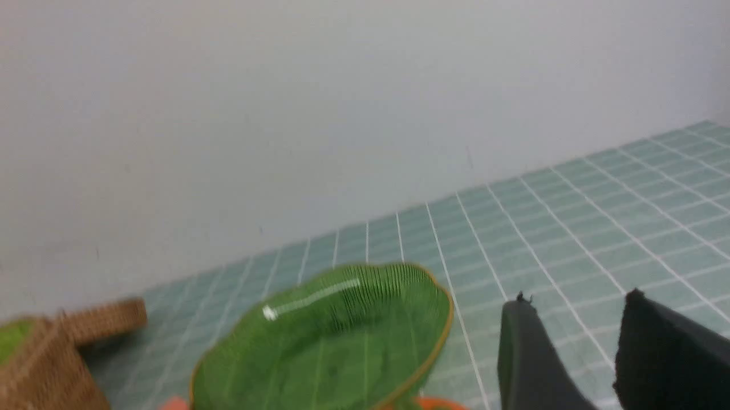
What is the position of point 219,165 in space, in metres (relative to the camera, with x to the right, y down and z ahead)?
(-0.228, -0.072, 0.757)

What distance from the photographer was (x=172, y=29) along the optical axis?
26.10 inches

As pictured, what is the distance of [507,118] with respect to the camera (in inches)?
29.10

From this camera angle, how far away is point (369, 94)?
714mm

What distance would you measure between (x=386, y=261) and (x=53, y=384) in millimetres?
368

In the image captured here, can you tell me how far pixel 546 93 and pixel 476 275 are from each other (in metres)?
0.315

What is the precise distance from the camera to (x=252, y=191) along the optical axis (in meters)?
0.778

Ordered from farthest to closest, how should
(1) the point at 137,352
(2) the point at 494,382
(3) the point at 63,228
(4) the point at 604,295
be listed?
(3) the point at 63,228, (1) the point at 137,352, (4) the point at 604,295, (2) the point at 494,382

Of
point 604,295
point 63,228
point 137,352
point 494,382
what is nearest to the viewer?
point 494,382

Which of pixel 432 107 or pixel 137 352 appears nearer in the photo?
pixel 137 352

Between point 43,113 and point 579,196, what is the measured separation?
2.365 ft

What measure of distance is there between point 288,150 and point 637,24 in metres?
0.500

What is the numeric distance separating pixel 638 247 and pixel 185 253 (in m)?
0.642

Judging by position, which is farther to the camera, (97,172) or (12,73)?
(97,172)

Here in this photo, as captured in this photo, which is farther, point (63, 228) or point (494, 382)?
point (63, 228)

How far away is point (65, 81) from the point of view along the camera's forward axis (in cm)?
69.0

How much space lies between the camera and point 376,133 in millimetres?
743

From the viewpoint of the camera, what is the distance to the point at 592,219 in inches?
23.19

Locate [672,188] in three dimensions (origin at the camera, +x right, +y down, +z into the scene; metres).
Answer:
(0.339, -0.030, 0.595)

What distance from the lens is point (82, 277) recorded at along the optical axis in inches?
32.99

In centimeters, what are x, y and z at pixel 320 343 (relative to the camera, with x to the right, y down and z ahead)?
(-5.7, 13.4, 53.4)

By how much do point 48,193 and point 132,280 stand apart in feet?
0.594

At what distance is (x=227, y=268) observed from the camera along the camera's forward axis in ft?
2.683
